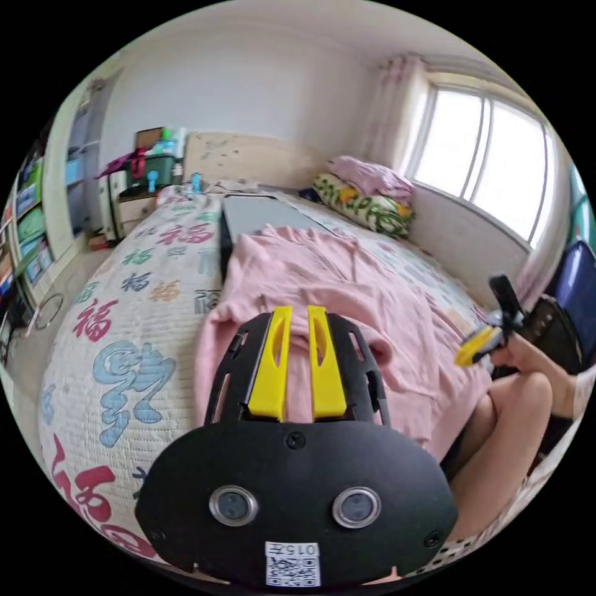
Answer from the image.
Compare the depth of the point at x=153, y=337 and the point at x=181, y=216. Which is farther? Reply in plain English.
The point at x=181, y=216.

Tell me whether the point at x=185, y=303 is closer to the camera than the grey flat board at x=261, y=215.
Yes

